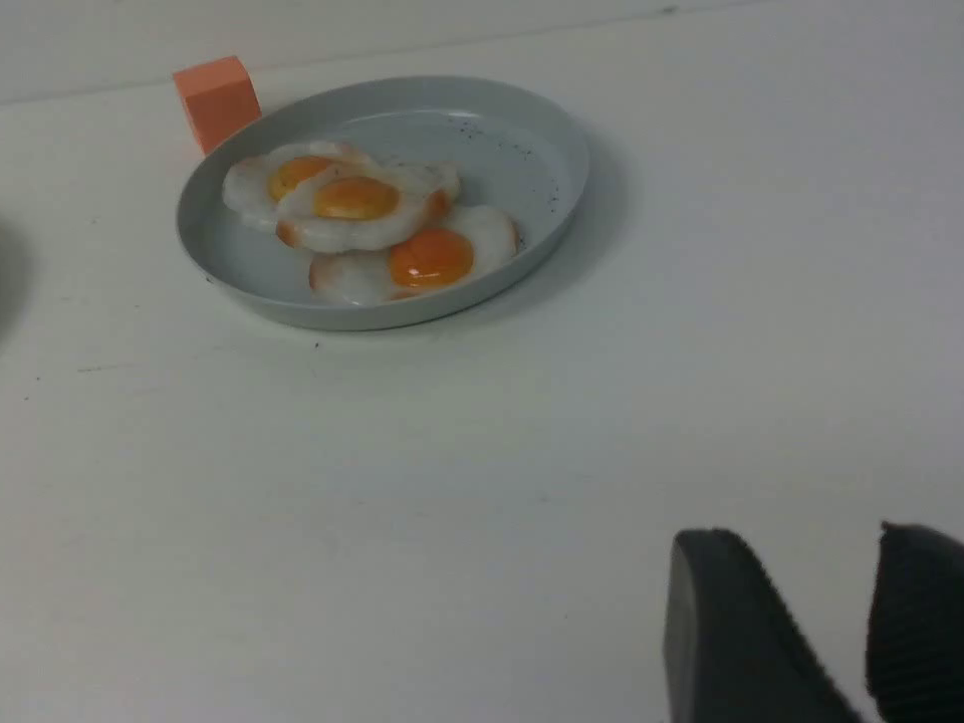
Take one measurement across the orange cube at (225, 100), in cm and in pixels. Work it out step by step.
True size: about 3.7 cm
Endpoints: (187, 115), (254, 89)
Size in pixels = sqrt((254 - 187)^2 + (115 - 89)^2) = 72 px
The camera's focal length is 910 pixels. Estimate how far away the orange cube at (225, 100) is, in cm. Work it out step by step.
Distance = focal length * true size / size in pixels = 910 * 3.7 / 72 = 46.8 cm
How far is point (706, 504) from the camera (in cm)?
28.8
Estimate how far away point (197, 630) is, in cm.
28.0
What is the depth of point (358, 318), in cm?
35.7
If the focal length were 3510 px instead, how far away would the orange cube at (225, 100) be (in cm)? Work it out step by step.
Distance = focal length * true size / size in pixels = 3510 * 3.7 / 72 = 180.4 cm
